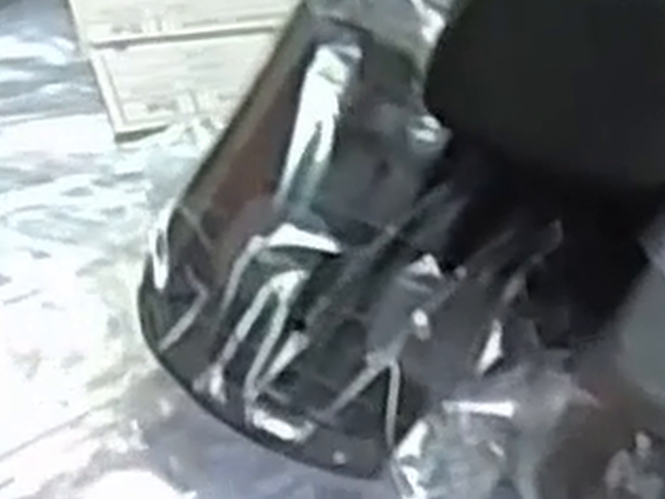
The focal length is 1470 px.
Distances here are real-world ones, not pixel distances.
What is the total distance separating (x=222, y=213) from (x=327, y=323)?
66mm

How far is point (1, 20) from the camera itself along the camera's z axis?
0.79m

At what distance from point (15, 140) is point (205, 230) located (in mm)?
164

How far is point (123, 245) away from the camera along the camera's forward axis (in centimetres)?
68.8

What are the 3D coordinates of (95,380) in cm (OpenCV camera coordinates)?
(-10.5, 5.7, 65.2)

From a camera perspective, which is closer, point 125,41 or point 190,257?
point 190,257

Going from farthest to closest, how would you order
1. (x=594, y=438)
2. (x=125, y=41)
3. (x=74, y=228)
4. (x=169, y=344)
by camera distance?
(x=125, y=41) > (x=74, y=228) > (x=169, y=344) > (x=594, y=438)

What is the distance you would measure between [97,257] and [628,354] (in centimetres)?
28.3

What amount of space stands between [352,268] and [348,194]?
0.161 feet

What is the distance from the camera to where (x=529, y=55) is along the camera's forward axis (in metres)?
0.57

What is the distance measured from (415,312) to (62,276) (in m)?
0.18

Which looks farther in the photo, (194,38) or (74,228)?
(194,38)

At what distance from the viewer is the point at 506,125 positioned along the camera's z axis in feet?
1.87

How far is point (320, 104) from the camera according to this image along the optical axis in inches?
25.72

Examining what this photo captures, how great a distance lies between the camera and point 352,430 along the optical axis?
592mm

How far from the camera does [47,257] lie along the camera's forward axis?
68.5 cm

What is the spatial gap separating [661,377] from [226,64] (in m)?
0.37

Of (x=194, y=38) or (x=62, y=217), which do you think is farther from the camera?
(x=194, y=38)

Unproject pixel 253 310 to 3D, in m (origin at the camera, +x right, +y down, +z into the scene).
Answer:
(-0.033, 0.025, 0.614)

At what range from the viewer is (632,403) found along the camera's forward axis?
46.7cm

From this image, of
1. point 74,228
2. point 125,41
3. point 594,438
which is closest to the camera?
point 594,438

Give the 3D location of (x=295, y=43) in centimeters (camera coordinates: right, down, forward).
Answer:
(-1.7, -9.4, 66.3)

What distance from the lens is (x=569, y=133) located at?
563 mm
